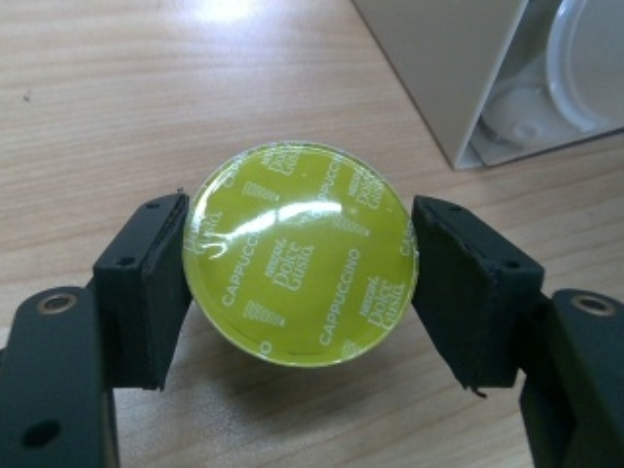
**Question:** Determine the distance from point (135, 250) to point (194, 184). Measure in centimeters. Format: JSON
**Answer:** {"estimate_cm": 7.6}

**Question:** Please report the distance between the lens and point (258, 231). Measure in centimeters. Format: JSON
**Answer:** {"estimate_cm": 8.7}

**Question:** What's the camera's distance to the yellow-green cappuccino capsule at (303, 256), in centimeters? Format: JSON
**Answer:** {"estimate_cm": 8.7}

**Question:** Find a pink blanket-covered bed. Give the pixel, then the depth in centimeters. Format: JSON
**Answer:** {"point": null, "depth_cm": null}

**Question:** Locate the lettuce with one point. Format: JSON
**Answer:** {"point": null}

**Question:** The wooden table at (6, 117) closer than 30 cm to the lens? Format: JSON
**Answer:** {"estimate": true}

